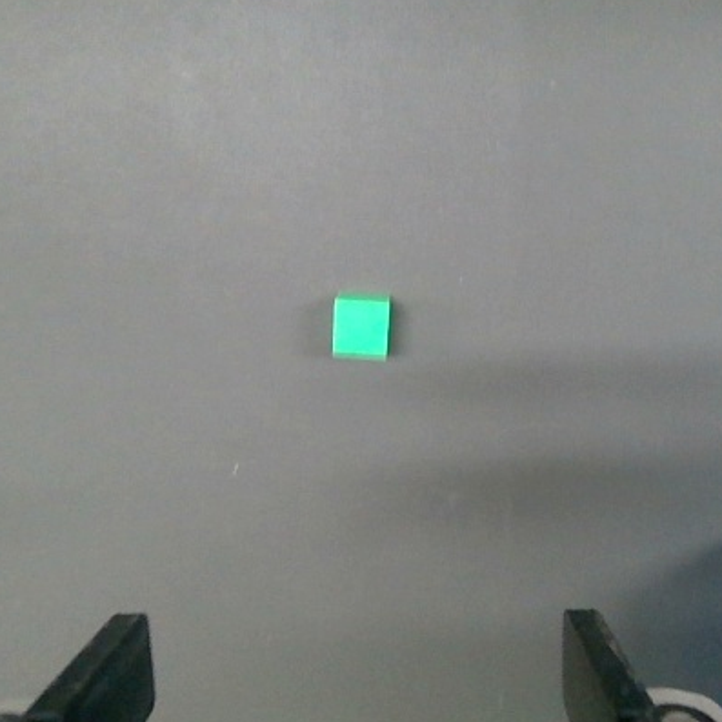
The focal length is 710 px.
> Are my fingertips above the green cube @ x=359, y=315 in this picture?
no
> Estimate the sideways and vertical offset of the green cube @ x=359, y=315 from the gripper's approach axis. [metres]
left 0.020 / up 0.086
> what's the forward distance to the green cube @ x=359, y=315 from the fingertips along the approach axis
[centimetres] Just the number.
31.0
